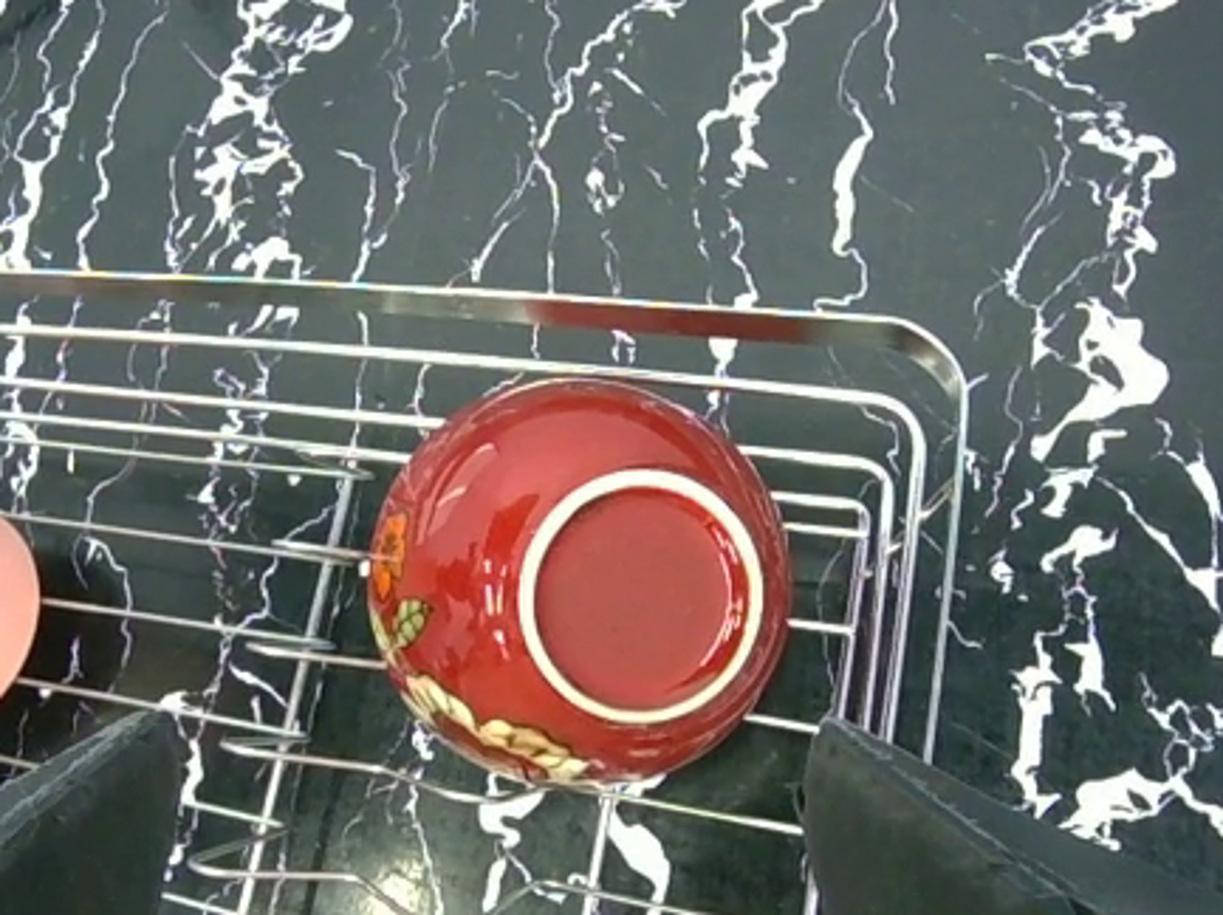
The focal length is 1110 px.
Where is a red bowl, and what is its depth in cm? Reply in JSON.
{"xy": [577, 574], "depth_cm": 25.4}
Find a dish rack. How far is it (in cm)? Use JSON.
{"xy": [187, 436], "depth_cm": 43.9}
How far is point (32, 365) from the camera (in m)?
0.471
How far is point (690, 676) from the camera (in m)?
0.259
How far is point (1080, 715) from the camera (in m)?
0.329
